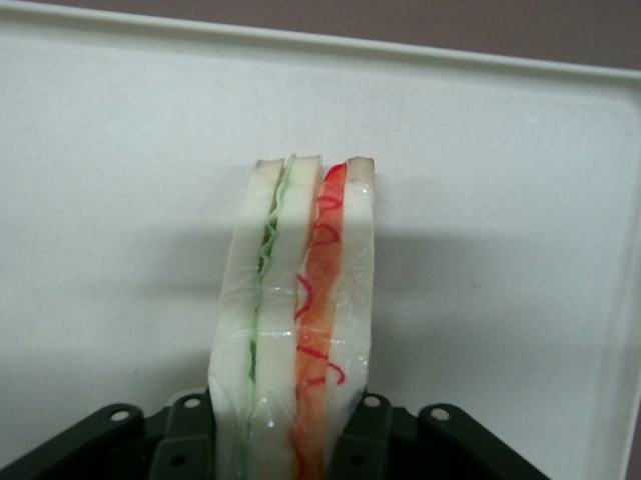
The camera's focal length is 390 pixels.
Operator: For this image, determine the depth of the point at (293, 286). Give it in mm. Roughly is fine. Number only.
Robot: 125
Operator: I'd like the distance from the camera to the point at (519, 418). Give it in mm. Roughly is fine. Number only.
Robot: 213
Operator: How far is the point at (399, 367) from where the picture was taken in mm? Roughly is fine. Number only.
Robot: 199
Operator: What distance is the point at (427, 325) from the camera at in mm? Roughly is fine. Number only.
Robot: 198
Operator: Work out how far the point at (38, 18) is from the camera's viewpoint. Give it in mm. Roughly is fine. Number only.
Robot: 156
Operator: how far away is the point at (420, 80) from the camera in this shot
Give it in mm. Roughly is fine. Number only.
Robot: 179
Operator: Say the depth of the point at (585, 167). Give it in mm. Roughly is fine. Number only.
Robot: 196
